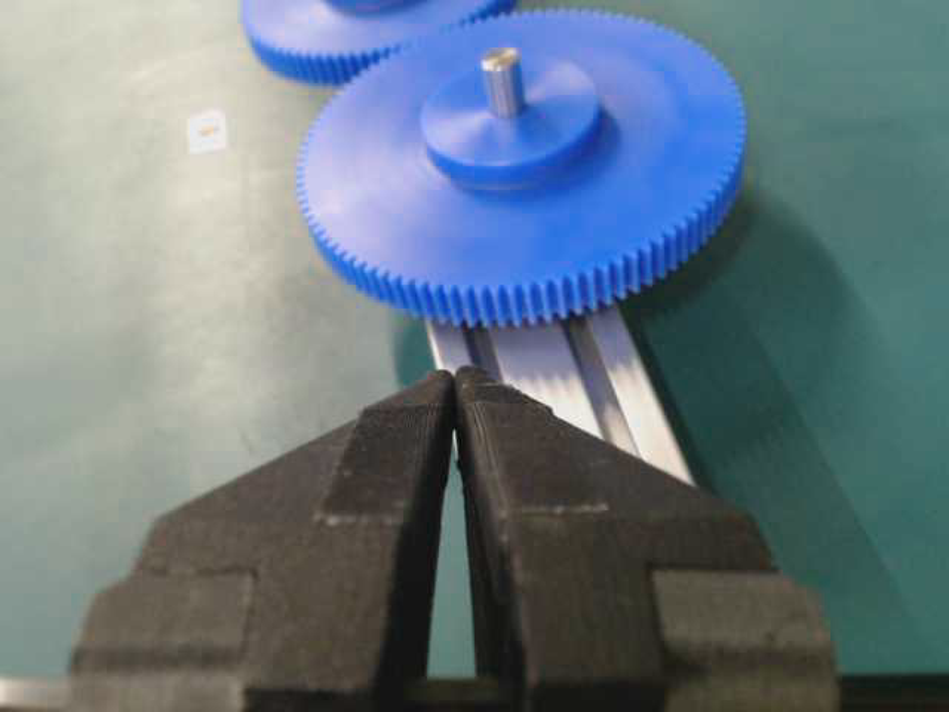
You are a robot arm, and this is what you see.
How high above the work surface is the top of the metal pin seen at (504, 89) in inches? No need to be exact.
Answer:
Its top is 3 inches up.
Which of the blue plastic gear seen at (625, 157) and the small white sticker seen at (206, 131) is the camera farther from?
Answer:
The small white sticker, by depth.
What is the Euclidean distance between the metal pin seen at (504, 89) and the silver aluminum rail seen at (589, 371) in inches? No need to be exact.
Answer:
They're about 4 inches apart.
